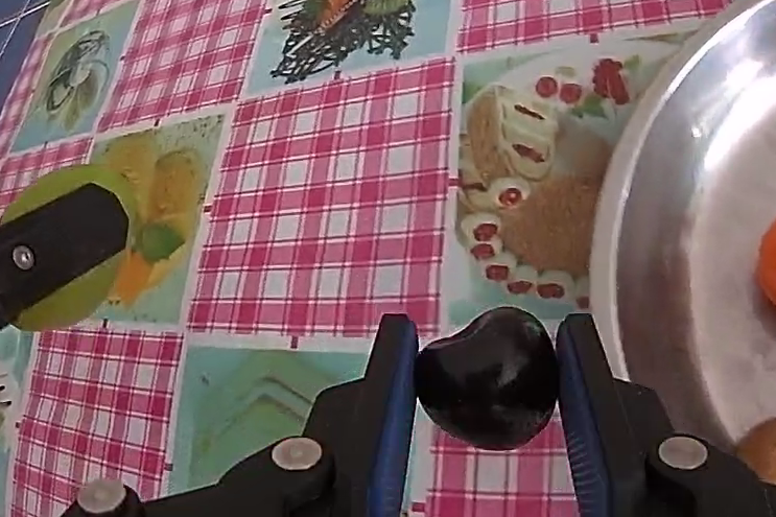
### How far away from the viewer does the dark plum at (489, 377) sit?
The dark plum at (489, 377) sits about 10.9 cm away.

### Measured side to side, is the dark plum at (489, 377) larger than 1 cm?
Yes.

